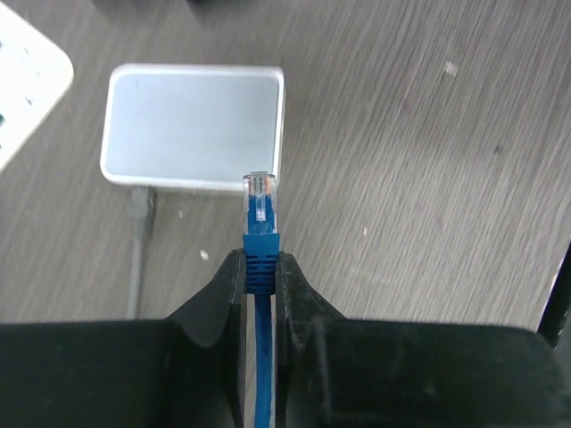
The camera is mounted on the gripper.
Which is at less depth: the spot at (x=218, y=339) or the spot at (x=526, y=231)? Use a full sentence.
Of the spot at (x=218, y=339) and the spot at (x=526, y=231), the shallower in depth is the spot at (x=218, y=339).
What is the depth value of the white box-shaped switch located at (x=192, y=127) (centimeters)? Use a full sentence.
The depth of the white box-shaped switch located at (x=192, y=127) is 21.6cm.
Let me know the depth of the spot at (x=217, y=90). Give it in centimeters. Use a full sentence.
The distance from the camera to the spot at (x=217, y=90) is 21.8cm.
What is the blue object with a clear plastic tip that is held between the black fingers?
It is a network cable with a modular plug.
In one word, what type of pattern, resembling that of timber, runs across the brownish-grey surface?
Woodgrain
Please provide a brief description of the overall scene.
A black gripper at the bottom of the view holds a cable with a connector at its end above a brownish-grey surface. Beyond it lies a white rectangular device with a grey cable attached, and part of another white object is visible at the upper left.
